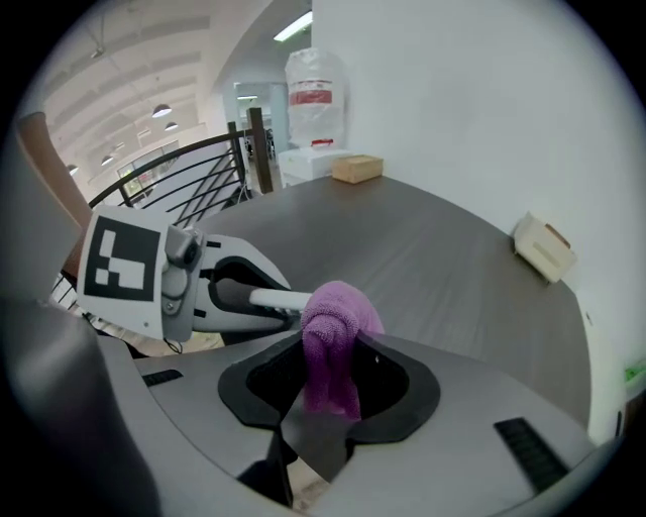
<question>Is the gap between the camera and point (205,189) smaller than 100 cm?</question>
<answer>no</answer>
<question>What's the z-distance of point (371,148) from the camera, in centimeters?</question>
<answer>63.8 cm</answer>
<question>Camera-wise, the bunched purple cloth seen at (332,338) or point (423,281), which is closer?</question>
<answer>the bunched purple cloth seen at (332,338)</answer>
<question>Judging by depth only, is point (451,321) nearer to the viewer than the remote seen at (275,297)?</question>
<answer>no</answer>
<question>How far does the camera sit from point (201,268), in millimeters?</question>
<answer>119 mm</answer>
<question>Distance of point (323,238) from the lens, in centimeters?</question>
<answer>32.0 cm</answer>
